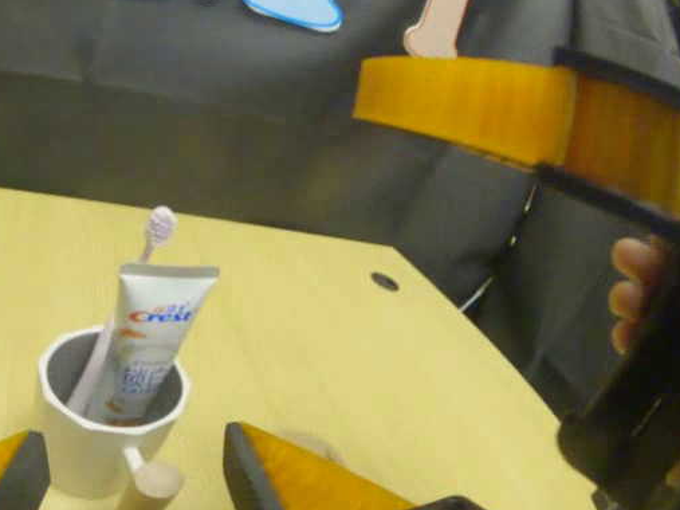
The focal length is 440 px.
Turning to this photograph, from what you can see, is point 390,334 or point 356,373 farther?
point 390,334

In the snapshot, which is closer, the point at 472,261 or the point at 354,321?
the point at 354,321

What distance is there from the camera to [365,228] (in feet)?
2.87

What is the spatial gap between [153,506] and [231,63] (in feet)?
2.15

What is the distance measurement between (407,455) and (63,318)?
1.299ft

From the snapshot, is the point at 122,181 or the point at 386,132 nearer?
the point at 122,181

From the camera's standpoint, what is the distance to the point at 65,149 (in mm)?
533

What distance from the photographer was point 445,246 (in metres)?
0.92

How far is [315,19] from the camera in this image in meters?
0.62

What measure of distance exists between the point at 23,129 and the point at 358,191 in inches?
23.83

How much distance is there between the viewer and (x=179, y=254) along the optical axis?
56.8cm

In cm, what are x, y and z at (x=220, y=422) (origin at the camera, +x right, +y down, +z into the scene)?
(-9.1, 16.6, 34.1)

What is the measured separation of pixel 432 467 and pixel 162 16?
2.472 ft

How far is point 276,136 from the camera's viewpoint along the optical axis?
2.294 feet

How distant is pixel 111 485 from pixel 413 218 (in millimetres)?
762

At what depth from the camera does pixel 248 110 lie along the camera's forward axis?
65.3cm

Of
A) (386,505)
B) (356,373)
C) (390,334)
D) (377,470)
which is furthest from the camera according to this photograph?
(390,334)

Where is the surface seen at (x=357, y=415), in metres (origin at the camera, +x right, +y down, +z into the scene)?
(0.034, 0.191, 0.443)

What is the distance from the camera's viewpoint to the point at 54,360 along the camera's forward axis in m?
0.20

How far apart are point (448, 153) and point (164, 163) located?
54.2cm

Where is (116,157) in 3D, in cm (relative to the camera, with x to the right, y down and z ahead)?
(-33.6, -17.6, 58.1)

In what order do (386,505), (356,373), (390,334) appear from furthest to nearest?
(390,334)
(356,373)
(386,505)

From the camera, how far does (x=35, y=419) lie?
238 millimetres
